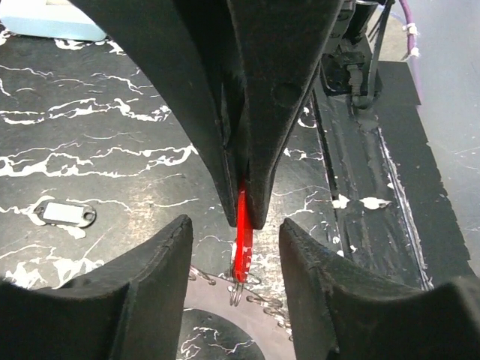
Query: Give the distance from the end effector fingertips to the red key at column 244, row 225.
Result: About 1.7 cm.
